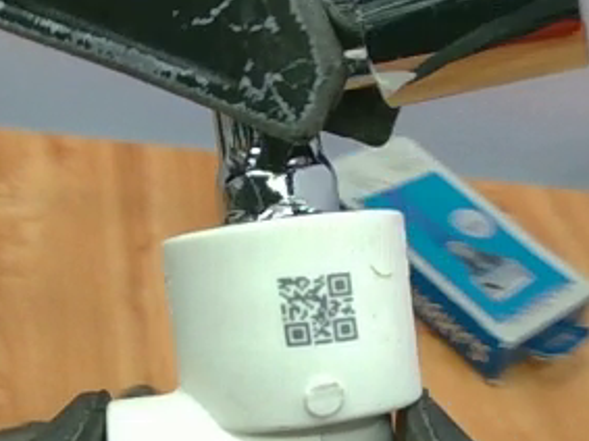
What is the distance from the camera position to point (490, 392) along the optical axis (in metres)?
0.551

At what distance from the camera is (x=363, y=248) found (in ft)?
0.410

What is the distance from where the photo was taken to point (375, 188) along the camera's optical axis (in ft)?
2.081

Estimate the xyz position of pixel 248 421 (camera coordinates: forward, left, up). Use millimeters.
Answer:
(122, 6, -28)

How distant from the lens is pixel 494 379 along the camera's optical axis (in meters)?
0.560

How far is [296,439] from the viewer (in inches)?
4.88

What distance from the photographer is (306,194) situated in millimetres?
132

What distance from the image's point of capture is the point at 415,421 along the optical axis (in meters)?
0.125

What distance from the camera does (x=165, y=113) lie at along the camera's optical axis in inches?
27.59

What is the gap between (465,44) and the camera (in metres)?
0.120

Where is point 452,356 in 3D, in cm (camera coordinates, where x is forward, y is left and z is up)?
(56.6, -10.0, -8.7)

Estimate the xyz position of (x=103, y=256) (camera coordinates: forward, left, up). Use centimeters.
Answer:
(54.8, 11.8, -2.3)

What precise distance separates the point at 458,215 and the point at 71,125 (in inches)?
11.81

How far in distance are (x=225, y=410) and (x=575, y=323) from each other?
0.512 metres

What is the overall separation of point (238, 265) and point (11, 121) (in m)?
0.601

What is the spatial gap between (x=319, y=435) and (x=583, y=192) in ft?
2.536

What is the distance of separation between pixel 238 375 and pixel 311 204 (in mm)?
27

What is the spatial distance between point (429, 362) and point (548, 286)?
0.342 feet
